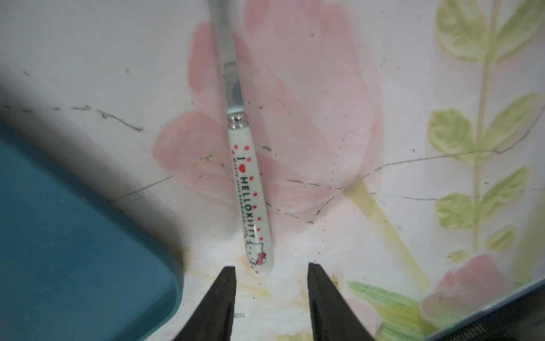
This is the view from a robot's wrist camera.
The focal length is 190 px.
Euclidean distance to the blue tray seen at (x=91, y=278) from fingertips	0.11 m
